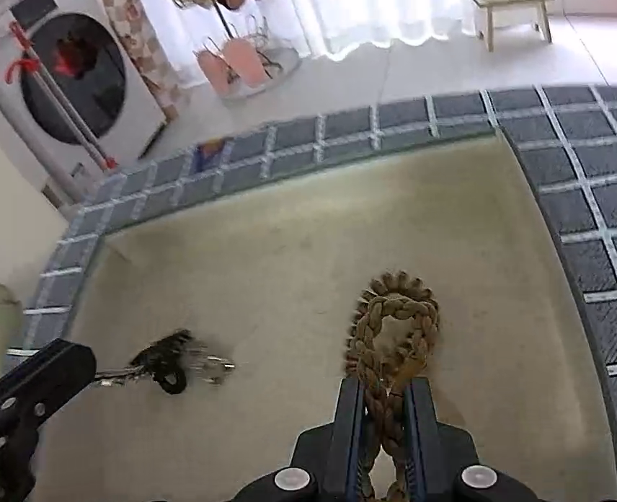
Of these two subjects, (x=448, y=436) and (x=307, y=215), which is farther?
(x=307, y=215)

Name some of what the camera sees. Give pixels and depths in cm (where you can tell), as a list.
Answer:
- shallow tray (500, 270): 20.8 cm
- braided bracelet (385, 338)

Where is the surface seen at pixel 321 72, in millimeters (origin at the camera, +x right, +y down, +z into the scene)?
(31, -705, 1658)

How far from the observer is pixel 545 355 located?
17.2 centimetres

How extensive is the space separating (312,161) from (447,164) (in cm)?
11.0

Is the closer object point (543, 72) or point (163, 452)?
point (163, 452)

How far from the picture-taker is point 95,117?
1.441 metres

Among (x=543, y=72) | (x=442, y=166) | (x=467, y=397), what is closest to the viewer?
(x=467, y=397)

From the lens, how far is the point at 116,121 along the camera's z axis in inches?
60.50

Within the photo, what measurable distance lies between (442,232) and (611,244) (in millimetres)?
95

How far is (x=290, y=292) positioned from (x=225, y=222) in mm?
75

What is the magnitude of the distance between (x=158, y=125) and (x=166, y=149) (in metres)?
0.163

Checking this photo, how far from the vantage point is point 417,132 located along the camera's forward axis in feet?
0.993

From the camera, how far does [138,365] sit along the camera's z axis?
240mm

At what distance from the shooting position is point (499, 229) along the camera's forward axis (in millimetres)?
224

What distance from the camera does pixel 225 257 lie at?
286 millimetres

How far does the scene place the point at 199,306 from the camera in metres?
0.267

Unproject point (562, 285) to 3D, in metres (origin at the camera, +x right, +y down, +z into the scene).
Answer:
(0.107, 0.014, 0.165)
